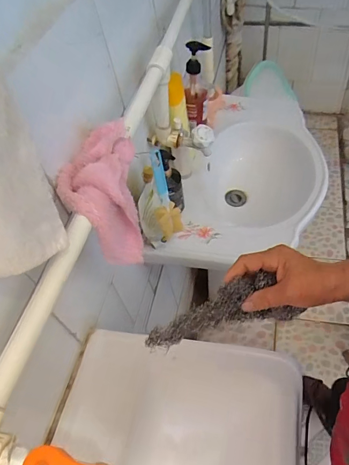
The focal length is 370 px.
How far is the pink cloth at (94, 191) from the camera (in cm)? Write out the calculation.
Edge pixels: (104, 123), (118, 264)
Real size ~ 20.8 cm
Apparent size = sqrt((118 - 104)**2 + (264 - 123)**2) = 142 px
Distance from the camera = focal length * real size / apparent size = 370 * 20.8 / 142 = 54.2 cm
